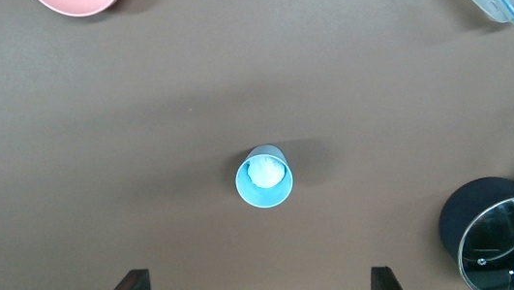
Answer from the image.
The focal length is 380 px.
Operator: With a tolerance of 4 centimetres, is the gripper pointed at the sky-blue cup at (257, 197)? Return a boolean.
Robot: false
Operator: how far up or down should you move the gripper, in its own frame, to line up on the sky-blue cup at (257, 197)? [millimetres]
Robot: down 71 millimetres
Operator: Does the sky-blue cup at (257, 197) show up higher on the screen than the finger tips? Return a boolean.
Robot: true
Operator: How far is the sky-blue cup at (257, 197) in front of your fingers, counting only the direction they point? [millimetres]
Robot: about 371 millimetres
